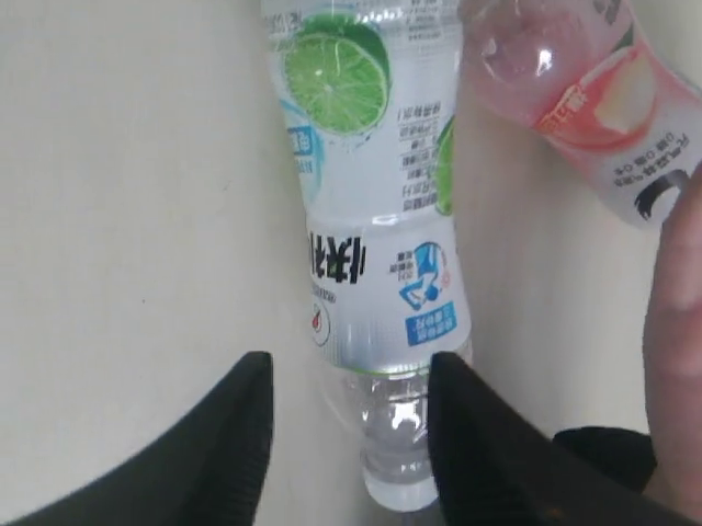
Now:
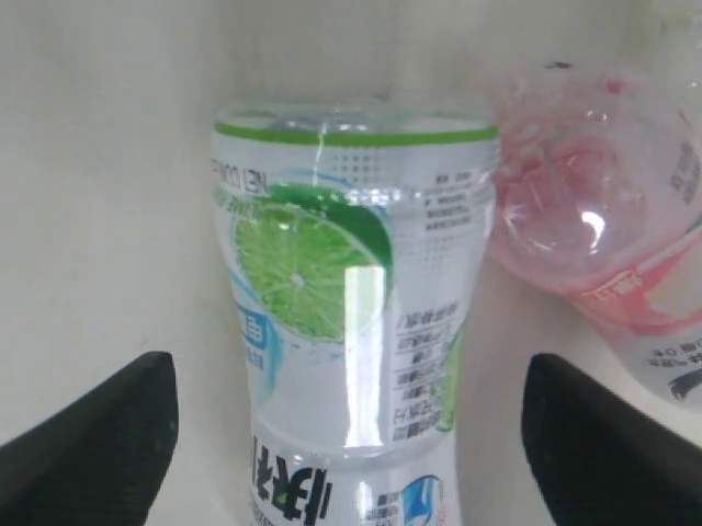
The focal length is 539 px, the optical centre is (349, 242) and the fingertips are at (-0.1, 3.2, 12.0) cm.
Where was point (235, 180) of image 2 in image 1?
[281, 25]
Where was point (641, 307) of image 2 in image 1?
[594, 125]
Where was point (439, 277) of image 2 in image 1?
[422, 79]
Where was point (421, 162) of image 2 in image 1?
out of view
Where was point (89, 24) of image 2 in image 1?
out of view
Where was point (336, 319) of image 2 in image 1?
[356, 115]
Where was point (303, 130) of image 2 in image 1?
out of view
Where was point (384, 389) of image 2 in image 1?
[393, 169]
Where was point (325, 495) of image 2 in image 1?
[362, 256]
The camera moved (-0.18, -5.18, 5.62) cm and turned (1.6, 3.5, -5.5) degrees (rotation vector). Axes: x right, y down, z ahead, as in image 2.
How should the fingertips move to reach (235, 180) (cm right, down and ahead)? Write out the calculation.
Same point in image 1: (281, 25)
Lens distortion: small
With the camera's turn undone = (281, 25) rotated by (-1.6, -3.5, 5.5) degrees = (269, 33)
Parallax in y = 33 - 180 = -147 px
Pixels from centre = 33 - 242 = -209 px
Depth = (focal length × move down - pixels from centre × move ahead) / parallax = (539 × (-5.18) - (-209) × 5.62) / (-147) = (-2792.02 - (-1174.58)) / (-147) = -1617.44 / (-147) = 11.0 cm
Right of the camera = (x - centre x) × depth / focal length = (235 - 349) × 11.0 / 539 = -2.3 cm
Down from the camera = (y - centre y) × depth / focal length = (180 - 242) × 11.0 / 539 = -1.3 cm
Offset = (right, down, depth) - fingertips = (-2.3, -1.3, 11.0) - (-0.1, 3.2, 12.0) = (-2.2, -4.5, -1.0) cm
Between the fingers? no
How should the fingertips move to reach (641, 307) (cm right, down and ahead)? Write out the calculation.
Same point in image 1: (594, 125)
Lens distortion: small
With the camera's turn undone = (594, 125) rotated by (-1.6, -3.5, 5.5) degrees = (563, 165)
Parallax in y = 165 - 307 = -142 px
Pixels from centre = 165 - 242 = -77 px
Depth = (focal length × move down - pixels from centre × move ahead) / parallax = (539 × (-5.18) - (-77) × 5.62) / (-142) = (-2792.02 - (-432.74)) / (-142) = -2359.28 / (-142) = 16.6 cm
Right of the camera = (x - centre x) × depth / focal length = (641 - 349) × 16.6 / 539 = 9.0 cm
Down from the camera = (y - centre y) × depth / focal length = (307 - 242) × 16.6 / 539 = 2.0 cm
Offset = (right, down, depth) - fingertips = (9.0, 2.0, 16.6) - (-0.1, 3.2, 12.0) = (9.1, -1.2, 4.6) cm
Between the fingers? no
